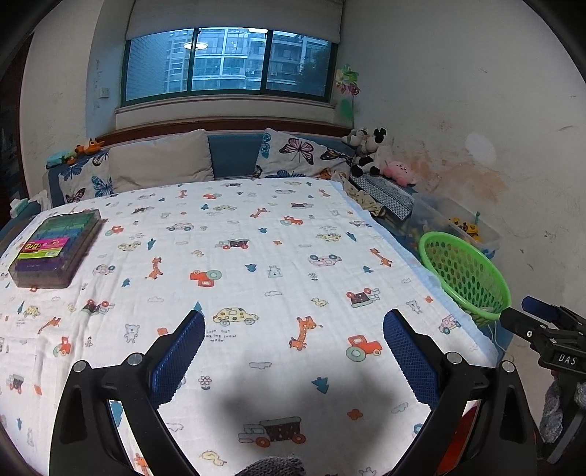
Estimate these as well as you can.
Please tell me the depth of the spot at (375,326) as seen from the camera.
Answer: It's 0.258 metres away.
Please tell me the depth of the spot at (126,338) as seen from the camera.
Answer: It's 0.194 metres away.
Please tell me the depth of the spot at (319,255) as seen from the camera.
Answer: It's 0.365 metres away.
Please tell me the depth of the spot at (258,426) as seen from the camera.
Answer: It's 0.152 metres away.
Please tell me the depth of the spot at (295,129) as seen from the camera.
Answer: It's 1.526 metres away.
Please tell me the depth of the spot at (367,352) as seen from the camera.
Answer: It's 0.225 metres away.
